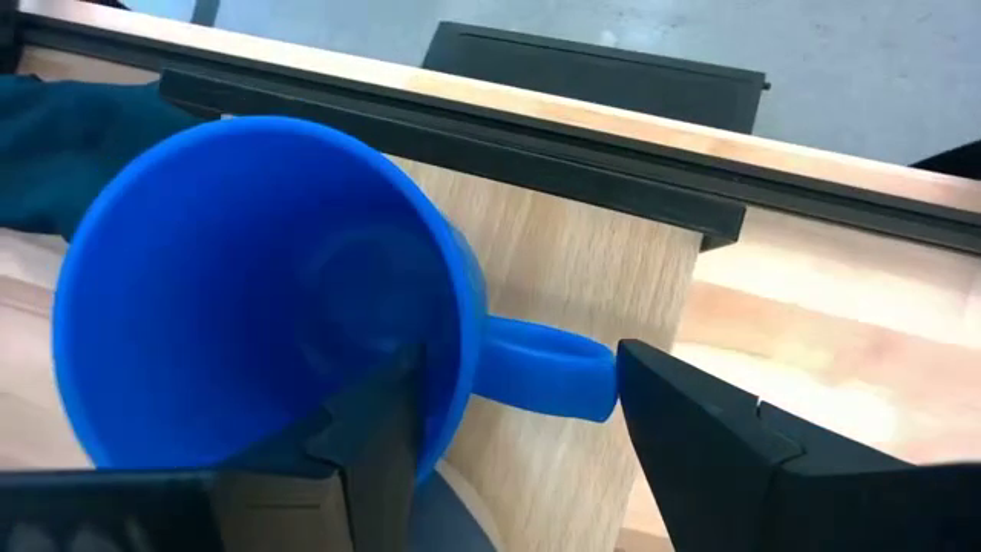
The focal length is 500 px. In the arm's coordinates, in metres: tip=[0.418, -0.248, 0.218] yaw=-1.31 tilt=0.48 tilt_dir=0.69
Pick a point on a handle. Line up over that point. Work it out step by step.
Handle: pixel (546, 368)
Going straight down, the gripper lands at: (540, 358)
Offset right in the image ≈ 0.001 m
Offset up in the image ≈ -0.002 m
Image right, in the arm's axes = (cos(yaw), sin(yaw)) = (cos(-1.31), sin(-1.31)) = (0.258, -0.966)
Image up, in the arm's axes = (-sin(yaw), cos(yaw)) = (0.966, 0.258)
Move = offset right · image right + offset up · image up = 0.001 · (0.258, -0.966) + (-0.002) · (0.966, 0.258) = (-0.002, -0.001) m
Target = tip + move = (0.418, -0.248) + (-0.002, -0.001) = (0.416, -0.249) m
Distance to move = √((-0.002)² + (-0.001)²) = 0.002 m
Already lined up (within 0.02 m)? 0.002 < 0.02, so yes
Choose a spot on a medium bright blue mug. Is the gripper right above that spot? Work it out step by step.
Medium bright blue mug: pixel (267, 261)
Going straight down, the gripper lands at: (540, 358)
Offset right in the image ≈ -0.078 m
Offset up in the image ≈ 0.025 m
Image right, in the arm's axes = (cos(yaw), sin(yaw)) = (cos(-1.31), sin(-1.31)) = (0.258, -0.966)
Image up, in the arm's axes = (-sin(yaw), cos(yaw)) = (0.966, 0.258)
Move = offset right · image right + offset up · image up = -0.078 · (0.258, -0.966) + 0.025 · (0.966, 0.258) = (0.004, 0.082) m
Target = tip + move = (0.418, -0.248) + (0.004, 0.082) = (0.422, -0.166) m
Distance to move = √(0.004² + 0.082²) = 0.082 m
Lined up (within 0.02 m)? 0.082 ≥ 0.02, so no
